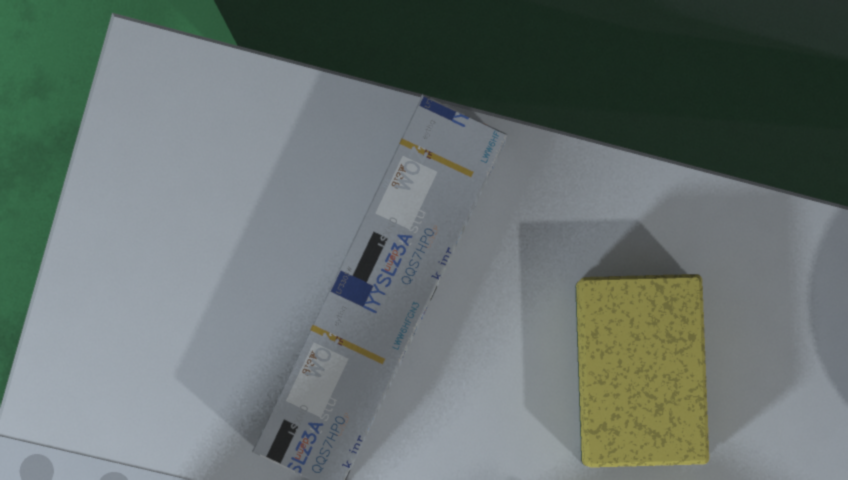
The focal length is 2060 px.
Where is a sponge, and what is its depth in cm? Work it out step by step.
Position in the image: (642, 370)
Endpoints: (638, 275), (645, 465)
Size in pixels = sqrt((645 - 638)^2 + (465 - 275)^2) = 190 px
Actual size ≈ 9.2 cm
Distance from the camera = focal length * actual size / size in pixels = 2060 * 9.2 / 190 = 99.7 cm
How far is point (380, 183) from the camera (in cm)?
100.3
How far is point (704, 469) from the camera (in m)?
1.03
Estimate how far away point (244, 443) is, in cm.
103.1
